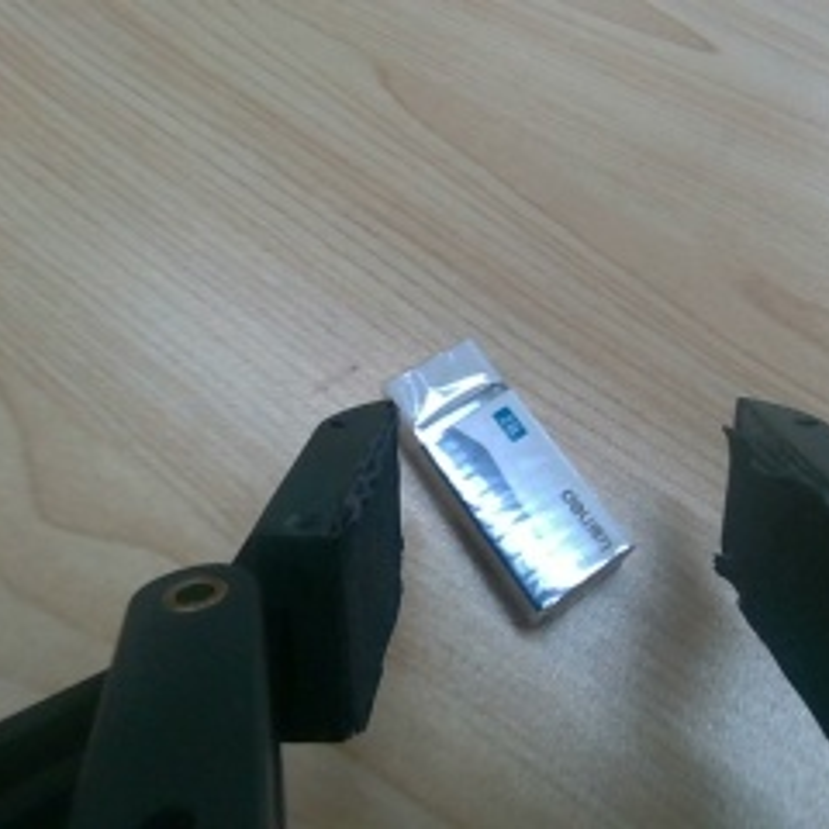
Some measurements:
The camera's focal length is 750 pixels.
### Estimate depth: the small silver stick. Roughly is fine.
It's about 0.11 m away.

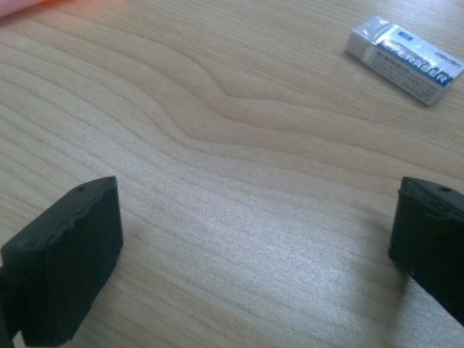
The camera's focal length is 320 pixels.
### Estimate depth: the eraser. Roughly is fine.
It's about 0.12 m away.

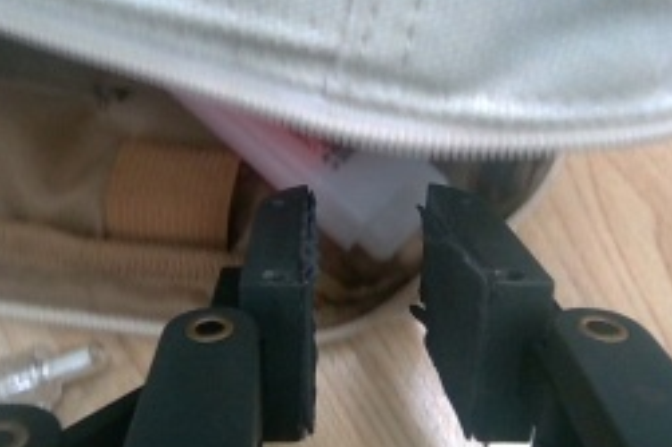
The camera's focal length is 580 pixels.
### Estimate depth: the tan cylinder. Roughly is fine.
It's about 0.10 m away.

